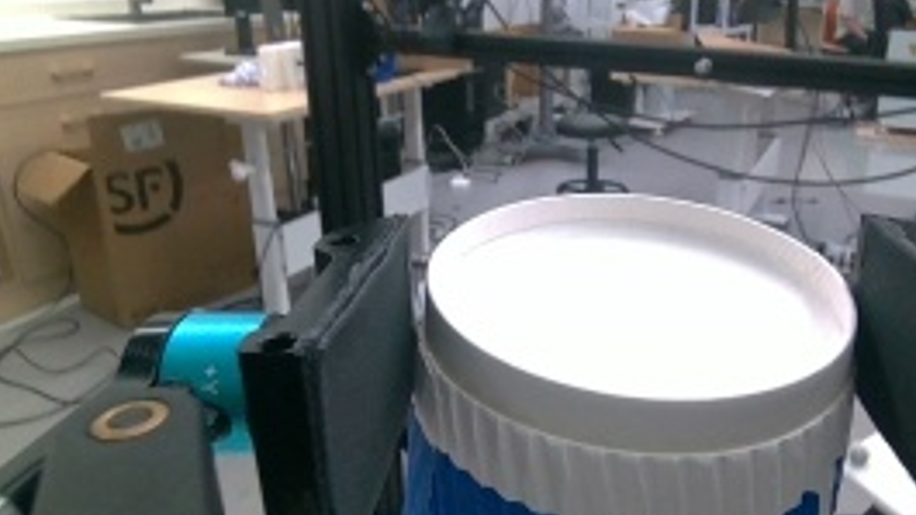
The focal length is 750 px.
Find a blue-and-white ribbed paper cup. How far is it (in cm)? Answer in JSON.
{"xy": [630, 426], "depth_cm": 7.9}
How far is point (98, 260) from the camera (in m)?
2.259
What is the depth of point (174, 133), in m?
2.237
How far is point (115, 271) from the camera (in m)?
2.227
